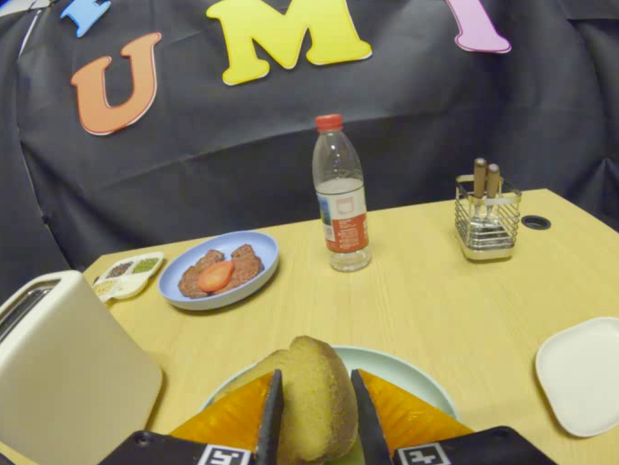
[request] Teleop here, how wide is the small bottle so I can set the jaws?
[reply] 60 mm
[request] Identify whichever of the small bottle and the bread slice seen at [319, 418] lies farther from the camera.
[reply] I'd go with the small bottle.
